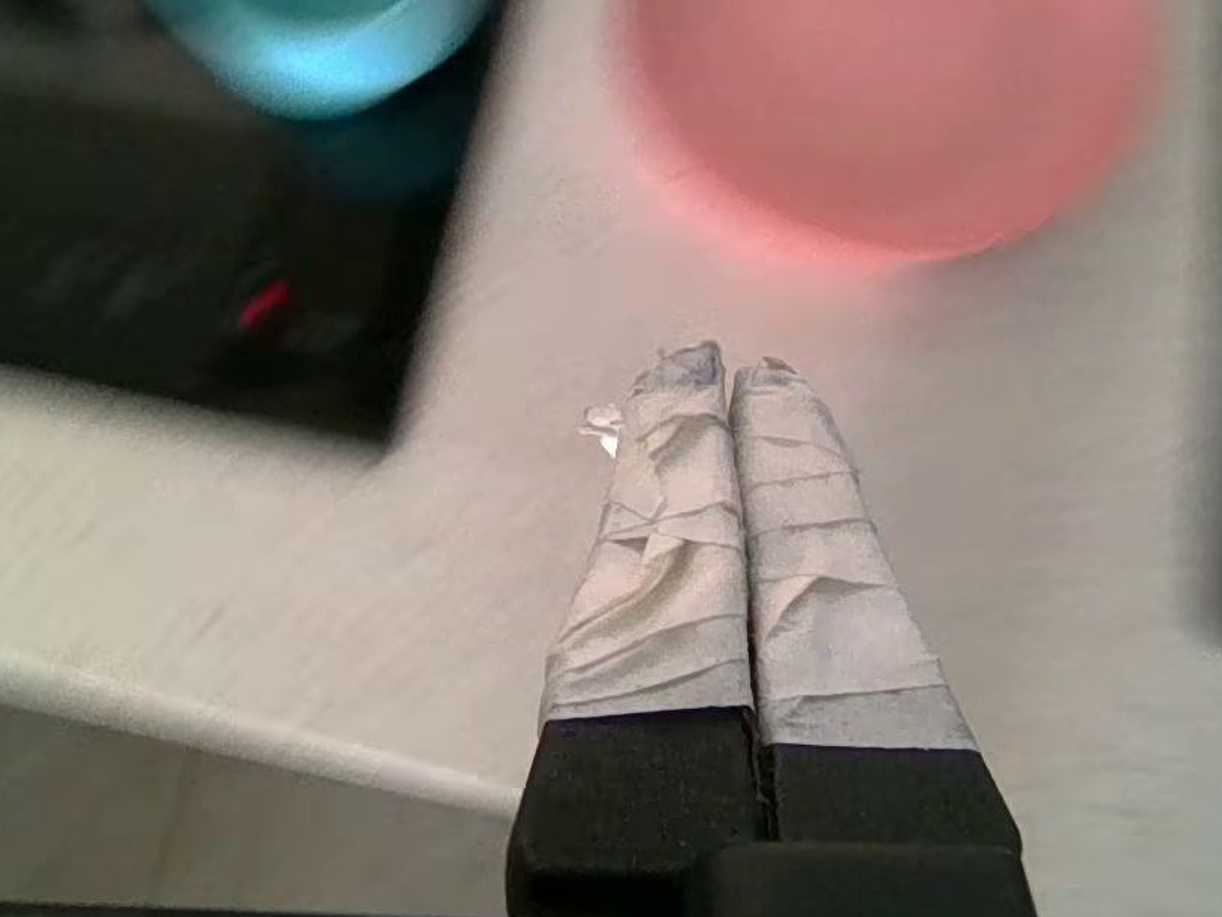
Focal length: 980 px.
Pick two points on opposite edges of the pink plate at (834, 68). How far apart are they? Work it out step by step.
True size ~ 19.3 cm
Edges: (625, 68), (1149, 68)
Size in the image = 1149 - 625 = 524 px
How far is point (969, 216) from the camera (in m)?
0.367
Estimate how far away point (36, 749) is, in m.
1.164
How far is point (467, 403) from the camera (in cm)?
35.2
